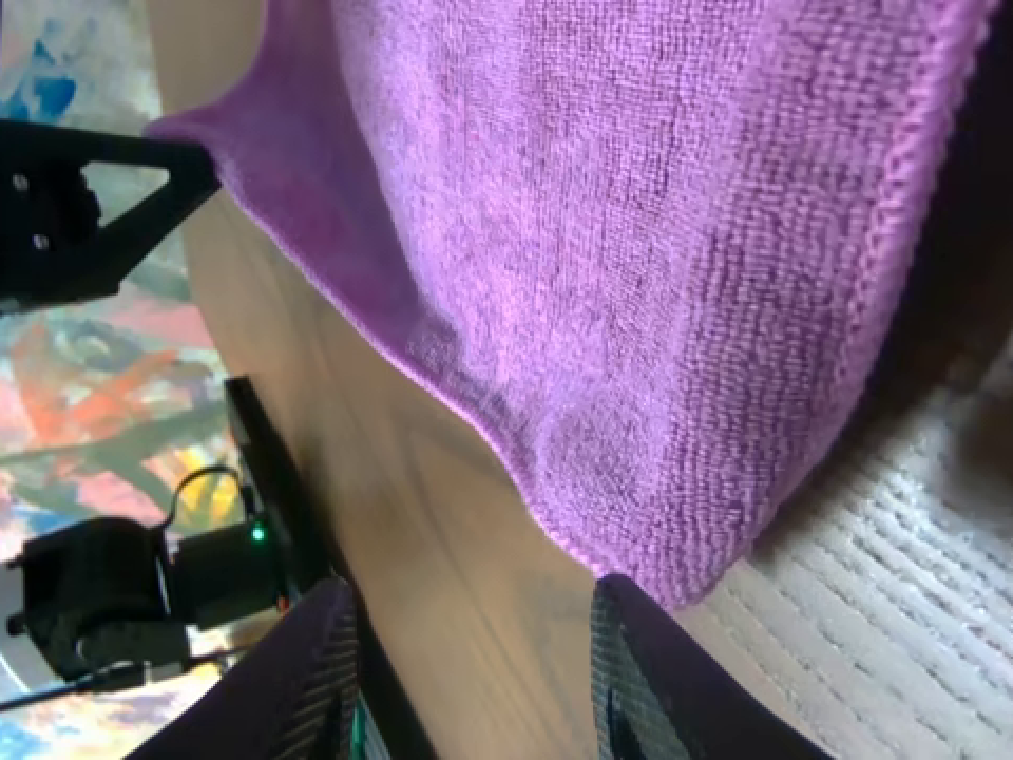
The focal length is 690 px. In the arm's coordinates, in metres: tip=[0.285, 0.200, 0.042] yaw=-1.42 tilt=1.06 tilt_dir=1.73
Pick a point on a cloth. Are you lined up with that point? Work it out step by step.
Cloth: pixel (661, 554)
Spot straight below the gripper: (657, 547)
Gap right in the image ≈ 0.000 m
Gap up in the image ≈ -0.001 m
Image right, in the arm's axes = (cos(yaw), sin(yaw)) = (cos(-1.42), sin(-1.42)) = (0.150, -0.989)
Image up, in the arm's axes = (-sin(yaw), cos(yaw)) = (0.989, 0.150)
Move = gap right × image right + gap up × image up = 0.000 × (0.150, -0.989) + (-0.001) × (0.989, 0.150) = (-0.001, 0.000) m
Target = tip + move = (0.285, 0.200) + (-0.001, 0.000) = (0.284, 0.200) m
Length of the move = √((-0.001)² + 0.000²) = 0.001 m
Lined up (within 0.02 m)? 0.001 < 0.02, so yes
